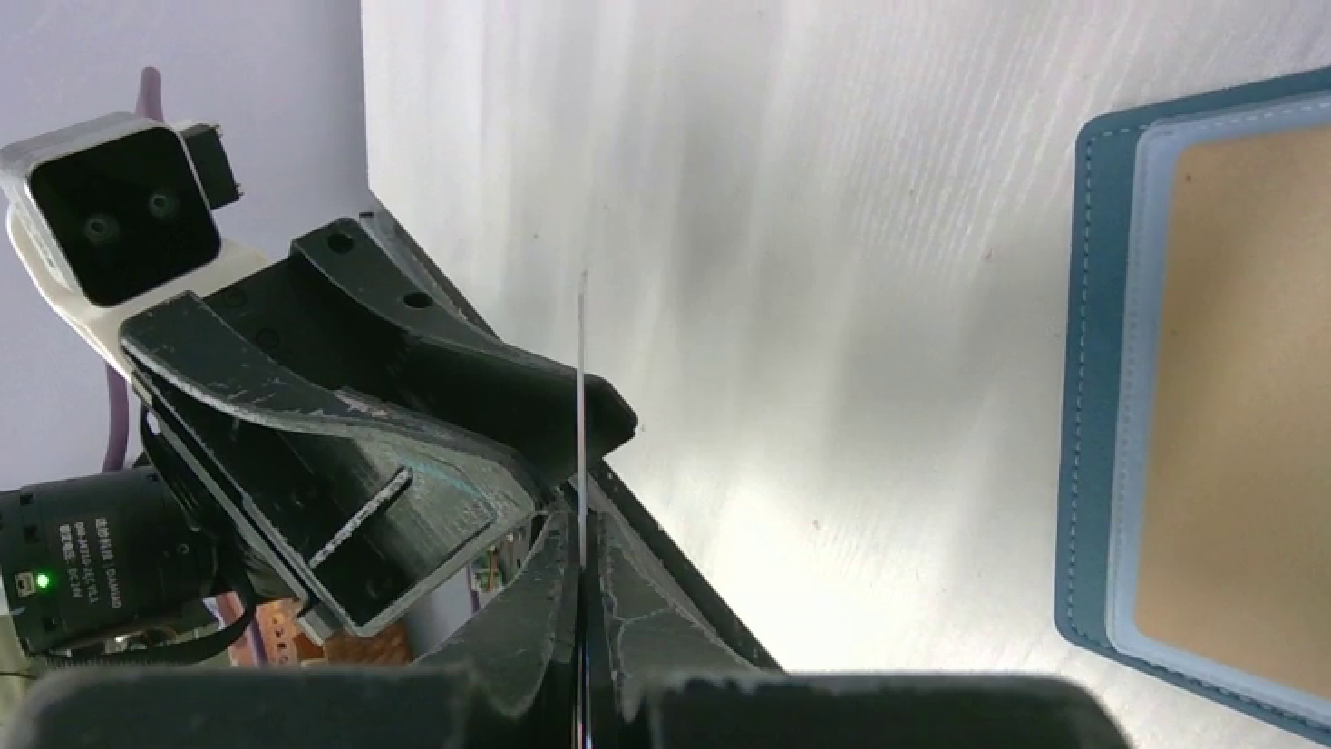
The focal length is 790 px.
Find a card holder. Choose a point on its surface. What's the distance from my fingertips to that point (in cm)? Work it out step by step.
Where the fingertips would meet: at (582, 526), depth: about 15.0 cm
Card holder: at (1206, 588), depth: about 13.4 cm
Forward = object depth - fingertip depth = 13.4 - 15.0 = -1.6 cm
Right of the fingertips: about 10.8 cm
Down from the fingertips: about 0.9 cm
Straight-line distance = sqrt(forward^2 + right^2 + down^2) = sqrt((-1.6)^2 + 10.8^2 + 0.9^2) = 11.0 cm
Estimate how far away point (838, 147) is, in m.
0.20
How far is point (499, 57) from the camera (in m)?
0.38
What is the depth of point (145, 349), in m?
0.19
